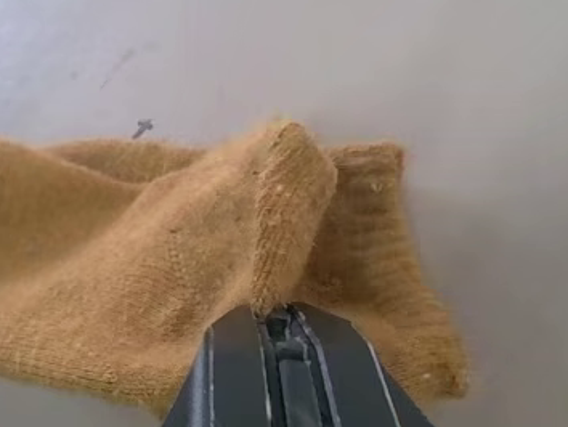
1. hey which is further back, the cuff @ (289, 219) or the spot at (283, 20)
the spot at (283, 20)
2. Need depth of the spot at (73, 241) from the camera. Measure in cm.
16 centimetres
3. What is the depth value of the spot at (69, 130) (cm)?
23 centimetres
